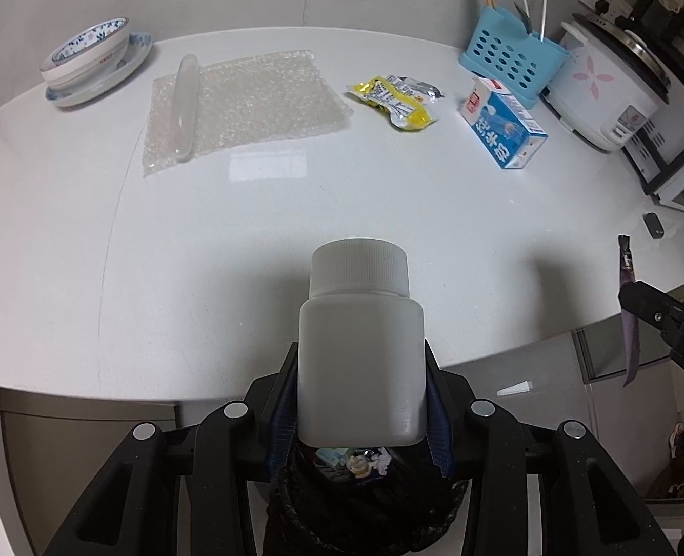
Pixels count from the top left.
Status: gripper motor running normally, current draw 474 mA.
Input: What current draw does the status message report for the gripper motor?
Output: The reported current draw is 474 mA.
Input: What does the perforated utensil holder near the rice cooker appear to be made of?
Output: Blue plastic.
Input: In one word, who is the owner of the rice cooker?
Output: Unknown.
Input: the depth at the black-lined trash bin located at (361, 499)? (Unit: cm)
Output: 49
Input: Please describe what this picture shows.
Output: A black two-fingered gripper holds a white capped bottle above a bin with a black liner, in front of a white countertop with bowls, bubble wrap, packets, a blue utensil holder and a rice cooker.
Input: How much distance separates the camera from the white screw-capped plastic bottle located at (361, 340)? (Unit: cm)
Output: 9
